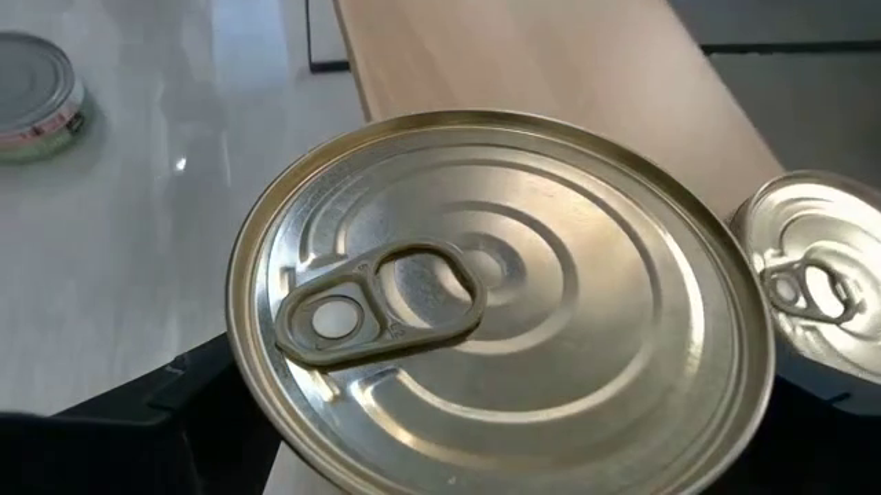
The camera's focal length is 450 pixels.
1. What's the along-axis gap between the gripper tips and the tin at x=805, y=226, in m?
0.059
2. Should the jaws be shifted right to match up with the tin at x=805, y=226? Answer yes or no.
yes
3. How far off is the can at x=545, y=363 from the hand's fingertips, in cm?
3.6
